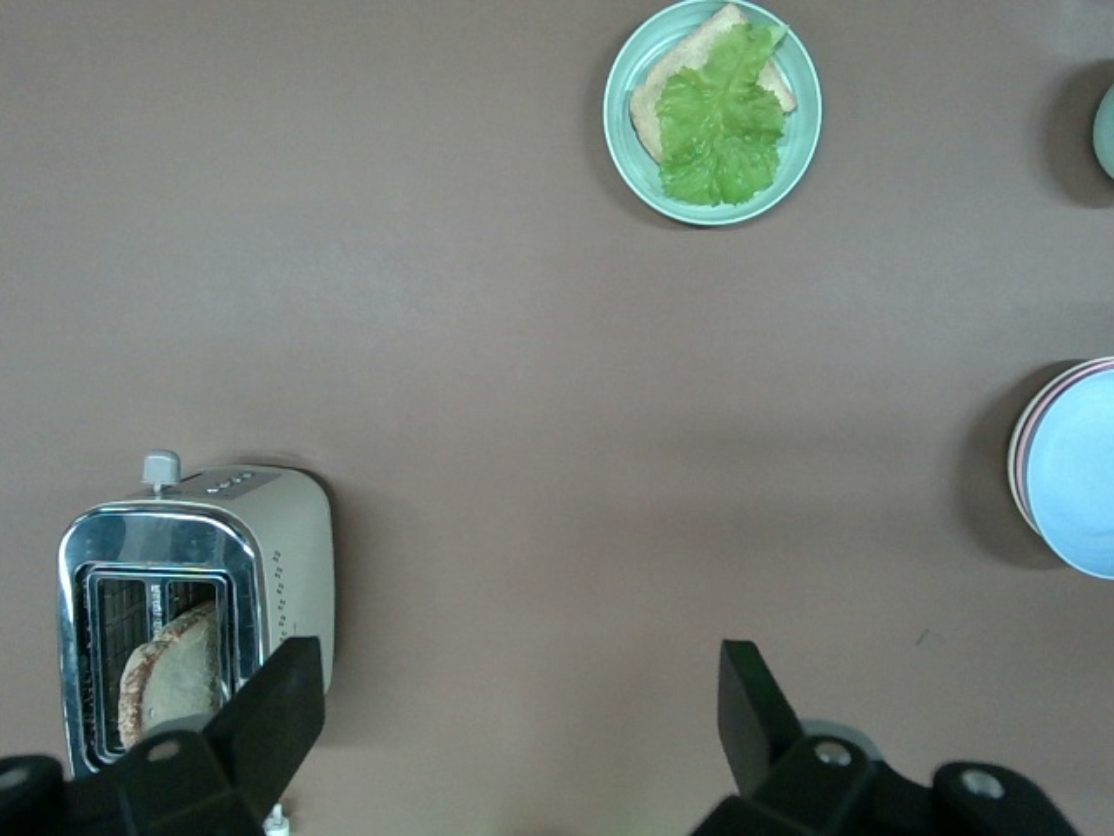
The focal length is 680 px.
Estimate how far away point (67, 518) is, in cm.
65.7
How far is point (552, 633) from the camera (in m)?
0.68
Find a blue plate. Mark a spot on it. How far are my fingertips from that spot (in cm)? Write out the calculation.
Where the fingertips would meet: pixel (520, 680), depth ≈ 16.4 cm
Blue plate: pixel (1083, 474), depth ≈ 65.3 cm
Ahead = object depth - fingertip depth = 65.3 - 16.4 = 48.9 cm
Right of the fingertips ≈ 51.9 cm
Down from the fingertips ≈ -1.4 cm
Distance = √(ahead² + right² + down²) = √(48.9² + 51.9² + (-1.4)²) = 71.3 cm
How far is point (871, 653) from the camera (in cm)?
69.1
